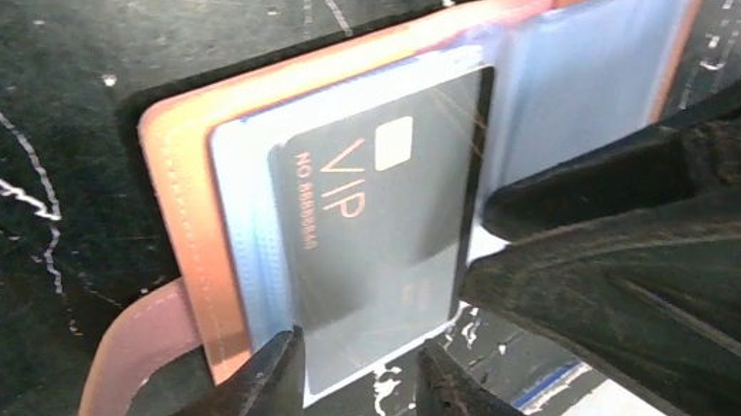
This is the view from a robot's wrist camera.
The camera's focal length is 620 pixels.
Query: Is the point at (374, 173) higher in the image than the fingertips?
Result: Yes
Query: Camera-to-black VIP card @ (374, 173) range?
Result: 13.5 cm
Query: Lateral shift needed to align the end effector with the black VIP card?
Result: Right: 0.4 cm
